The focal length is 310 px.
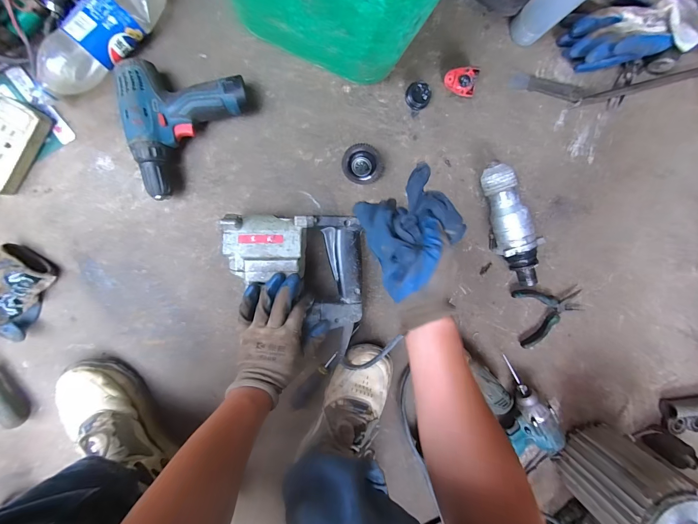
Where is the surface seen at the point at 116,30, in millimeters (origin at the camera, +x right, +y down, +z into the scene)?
(-318, -317, 424)

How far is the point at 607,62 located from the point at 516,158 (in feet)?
0.709

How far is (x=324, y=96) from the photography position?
1.667 ft

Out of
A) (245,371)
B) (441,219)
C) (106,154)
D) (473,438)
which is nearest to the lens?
(473,438)

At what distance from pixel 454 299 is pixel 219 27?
23.46 inches

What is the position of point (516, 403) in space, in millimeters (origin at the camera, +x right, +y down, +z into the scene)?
(317, 267, 586)

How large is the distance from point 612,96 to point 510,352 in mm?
514

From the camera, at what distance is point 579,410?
0.636m

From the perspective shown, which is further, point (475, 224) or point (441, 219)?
point (475, 224)

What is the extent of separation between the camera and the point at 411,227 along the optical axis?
15.13 inches

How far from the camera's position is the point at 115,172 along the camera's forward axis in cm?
48.1

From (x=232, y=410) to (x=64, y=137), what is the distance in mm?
476

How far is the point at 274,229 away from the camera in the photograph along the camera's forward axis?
44.8cm

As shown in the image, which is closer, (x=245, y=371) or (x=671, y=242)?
(x=245, y=371)

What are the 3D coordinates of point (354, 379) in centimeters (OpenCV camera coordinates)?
(0.8, 19.3, 50.9)

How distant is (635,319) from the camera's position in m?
0.627

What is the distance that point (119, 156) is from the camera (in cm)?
47.7

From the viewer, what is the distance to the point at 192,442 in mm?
319

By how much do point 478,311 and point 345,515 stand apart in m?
0.431

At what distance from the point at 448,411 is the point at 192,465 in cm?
25.7

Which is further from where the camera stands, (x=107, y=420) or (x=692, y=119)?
(x=692, y=119)

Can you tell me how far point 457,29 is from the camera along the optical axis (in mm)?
521

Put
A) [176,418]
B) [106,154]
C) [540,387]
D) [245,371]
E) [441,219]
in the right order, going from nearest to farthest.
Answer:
[441,219] → [245,371] → [106,154] → [176,418] → [540,387]
